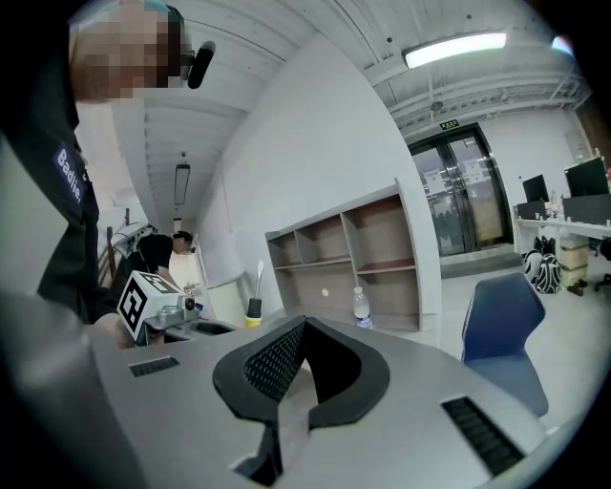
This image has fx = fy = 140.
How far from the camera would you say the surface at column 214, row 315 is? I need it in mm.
1075 mm.

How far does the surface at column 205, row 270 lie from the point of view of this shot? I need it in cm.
340.7 cm.

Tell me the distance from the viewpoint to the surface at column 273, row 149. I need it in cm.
99.0 cm.

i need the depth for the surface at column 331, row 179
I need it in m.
0.728 m.

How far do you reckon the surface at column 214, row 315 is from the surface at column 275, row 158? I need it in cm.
141.4 cm.

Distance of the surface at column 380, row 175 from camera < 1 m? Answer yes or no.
Yes.

